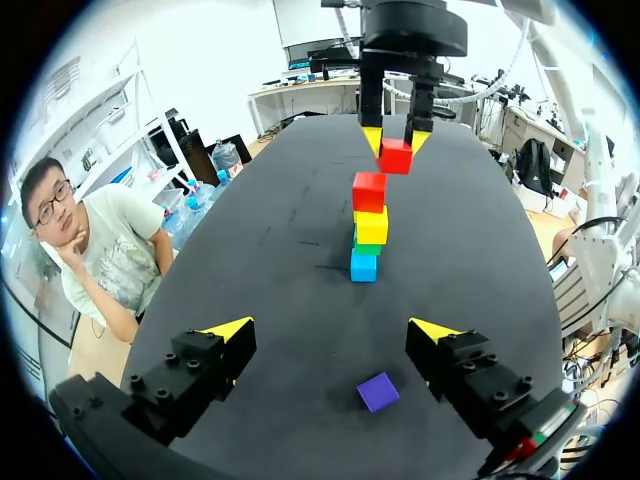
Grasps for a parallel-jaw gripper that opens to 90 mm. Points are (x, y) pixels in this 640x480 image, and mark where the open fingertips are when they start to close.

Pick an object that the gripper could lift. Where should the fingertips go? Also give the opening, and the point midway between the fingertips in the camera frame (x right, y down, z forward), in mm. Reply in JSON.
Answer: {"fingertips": [[353, 404], [399, 379]], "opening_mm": 53, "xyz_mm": [47, 147, 169]}

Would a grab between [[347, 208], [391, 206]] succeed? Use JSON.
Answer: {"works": true}

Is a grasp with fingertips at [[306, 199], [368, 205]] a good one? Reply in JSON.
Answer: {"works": false, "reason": "finger_hits_object"}

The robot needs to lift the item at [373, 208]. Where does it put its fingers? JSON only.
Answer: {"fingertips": [[343, 210], [396, 210]]}

